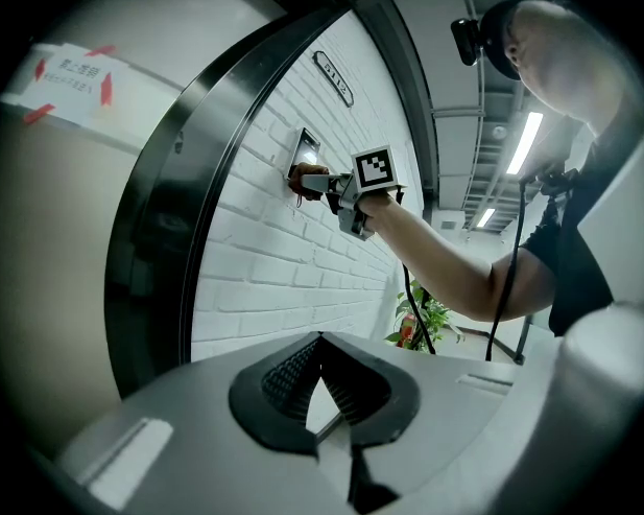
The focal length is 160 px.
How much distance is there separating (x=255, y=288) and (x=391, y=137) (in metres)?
1.412

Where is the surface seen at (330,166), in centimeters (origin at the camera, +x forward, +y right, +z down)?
(47.3, 2.8, -29.7)

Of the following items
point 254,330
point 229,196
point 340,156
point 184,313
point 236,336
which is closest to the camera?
point 184,313

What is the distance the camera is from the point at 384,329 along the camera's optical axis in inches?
57.51

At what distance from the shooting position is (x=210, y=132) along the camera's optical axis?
171 millimetres

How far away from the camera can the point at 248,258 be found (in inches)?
12.09

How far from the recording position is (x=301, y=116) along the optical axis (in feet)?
1.128

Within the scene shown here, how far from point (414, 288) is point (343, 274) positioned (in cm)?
121.9

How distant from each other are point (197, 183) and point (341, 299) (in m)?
0.606

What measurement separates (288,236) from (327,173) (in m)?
0.172

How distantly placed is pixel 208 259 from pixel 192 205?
0.101m

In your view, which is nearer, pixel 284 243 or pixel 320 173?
pixel 320 173

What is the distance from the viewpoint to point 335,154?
1.591 feet

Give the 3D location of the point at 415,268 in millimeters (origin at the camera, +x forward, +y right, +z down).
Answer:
(238, 155, 19)

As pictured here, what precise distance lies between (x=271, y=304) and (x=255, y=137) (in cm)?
38.1

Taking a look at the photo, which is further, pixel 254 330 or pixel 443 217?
pixel 443 217

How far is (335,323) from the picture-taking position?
25.04 inches

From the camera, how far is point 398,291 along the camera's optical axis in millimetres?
1670

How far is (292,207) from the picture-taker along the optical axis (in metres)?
0.379

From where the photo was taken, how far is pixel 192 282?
0.210m

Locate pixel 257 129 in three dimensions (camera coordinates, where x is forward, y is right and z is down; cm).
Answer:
(26.5, -13.6, -27.2)

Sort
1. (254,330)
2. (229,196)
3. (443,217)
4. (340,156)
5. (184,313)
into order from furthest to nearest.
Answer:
(443,217) → (340,156) → (254,330) → (229,196) → (184,313)
